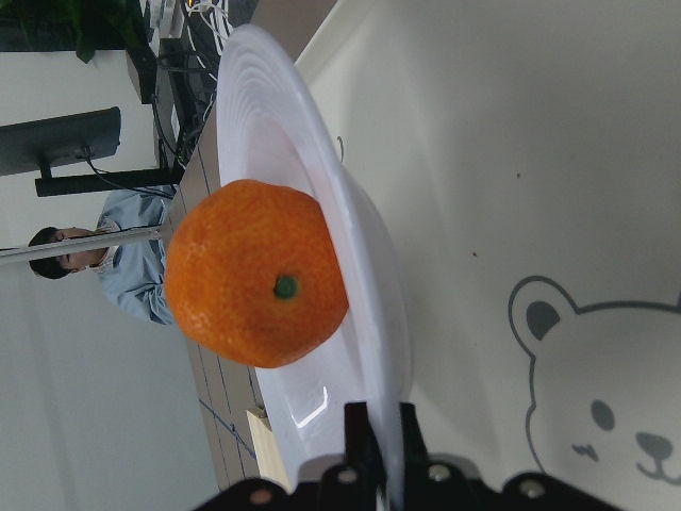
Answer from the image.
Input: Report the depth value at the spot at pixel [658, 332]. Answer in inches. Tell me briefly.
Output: The spot at pixel [658, 332] appears at a camera distance of 5.8 in.
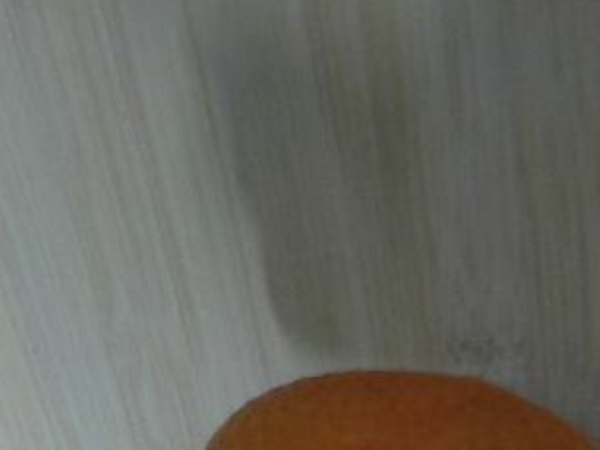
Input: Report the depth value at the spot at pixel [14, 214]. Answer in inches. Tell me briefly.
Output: The spot at pixel [14, 214] appears at a camera distance of 8.0 in.
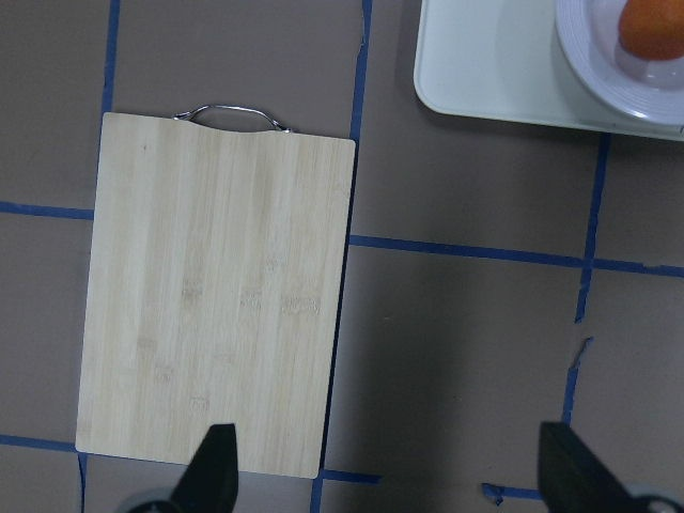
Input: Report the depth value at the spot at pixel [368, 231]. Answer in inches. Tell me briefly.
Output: The spot at pixel [368, 231] appears at a camera distance of 18.9 in.
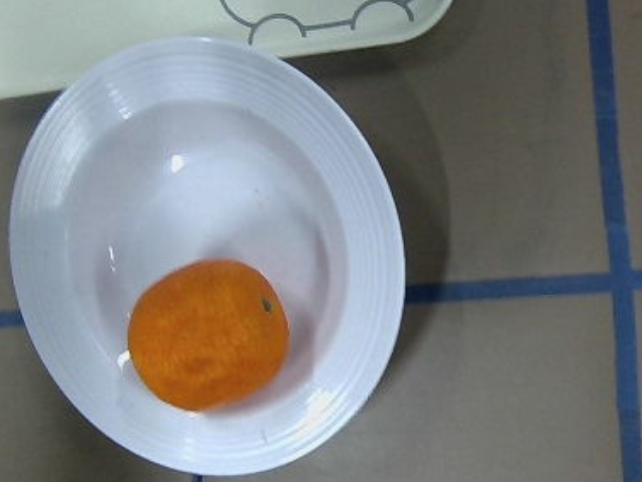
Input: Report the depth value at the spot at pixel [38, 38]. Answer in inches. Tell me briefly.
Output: The spot at pixel [38, 38] appears at a camera distance of 18.0 in.
